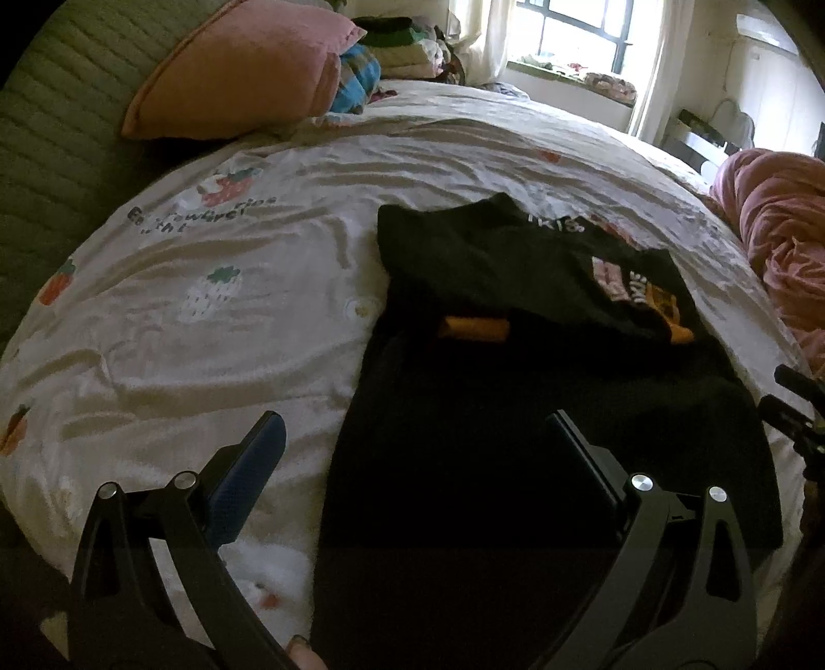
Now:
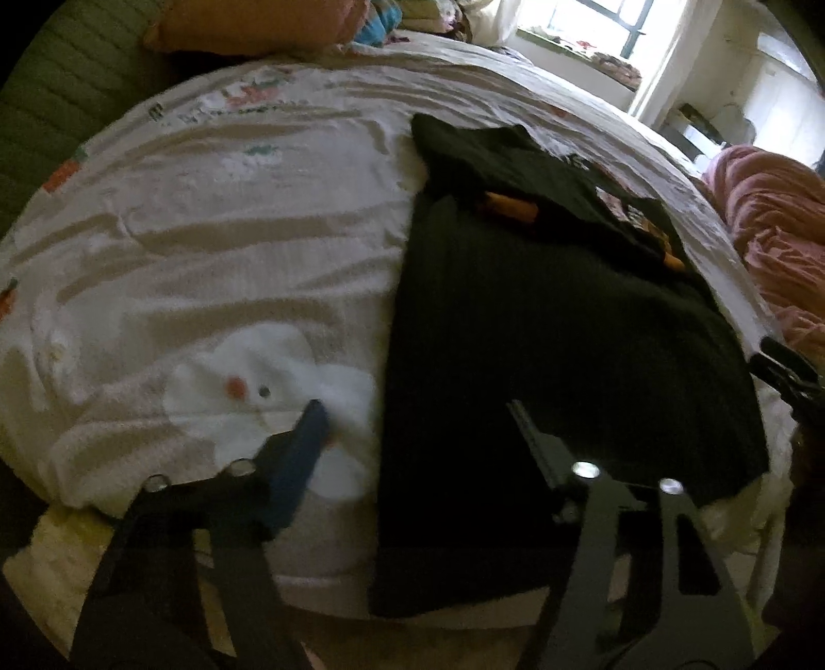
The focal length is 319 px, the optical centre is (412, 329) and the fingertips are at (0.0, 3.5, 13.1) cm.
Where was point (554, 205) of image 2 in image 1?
[527, 315]
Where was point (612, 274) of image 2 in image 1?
[601, 388]
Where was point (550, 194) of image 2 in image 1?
[525, 297]
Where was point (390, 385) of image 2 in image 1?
[320, 561]
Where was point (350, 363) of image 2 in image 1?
[288, 542]
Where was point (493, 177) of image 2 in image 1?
[454, 294]
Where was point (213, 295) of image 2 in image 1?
[175, 465]
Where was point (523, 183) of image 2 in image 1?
[492, 291]
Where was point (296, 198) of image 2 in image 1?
[247, 347]
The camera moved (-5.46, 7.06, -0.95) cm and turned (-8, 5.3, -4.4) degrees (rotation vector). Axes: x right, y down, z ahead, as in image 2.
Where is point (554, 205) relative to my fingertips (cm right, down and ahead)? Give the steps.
Same point in image 1: (527, 315)
Lens distortion: too large to triangulate
Estimated depth ≈ 24.1 cm
Right of the camera ≈ 12.2 cm
Down from the camera ≈ -10.7 cm
From the fingertips = (right, down, depth) − fingertips = (12.2, -10.7, 24.1) − (0.0, 3.5, 13.1) = (12.2, -14.2, 11.0) cm
Is that point where the fingertips would close? no
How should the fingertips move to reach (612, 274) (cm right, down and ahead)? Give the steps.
Same point in image 1: (601, 388)
Lens distortion: too large to triangulate
Estimated depth ≈ 22.3 cm
Right of the camera ≈ 16.6 cm
Down from the camera ≈ -4.5 cm
From the fingertips = (right, down, depth) − fingertips = (16.6, -4.5, 22.3) − (0.0, 3.5, 13.1) = (16.6, -8.0, 9.2) cm
Is that point where the fingertips would close? no
